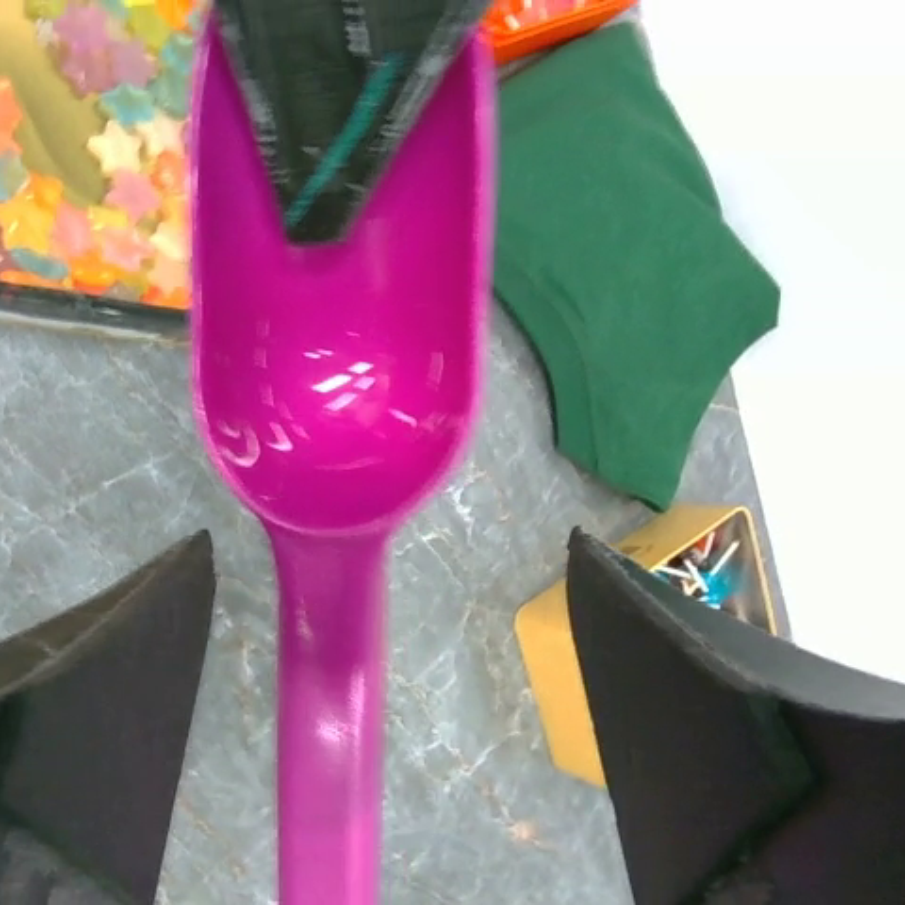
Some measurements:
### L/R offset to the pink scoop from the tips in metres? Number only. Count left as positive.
+0.011

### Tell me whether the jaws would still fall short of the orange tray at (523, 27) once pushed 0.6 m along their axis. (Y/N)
N.

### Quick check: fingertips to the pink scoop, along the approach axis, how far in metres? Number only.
0.042

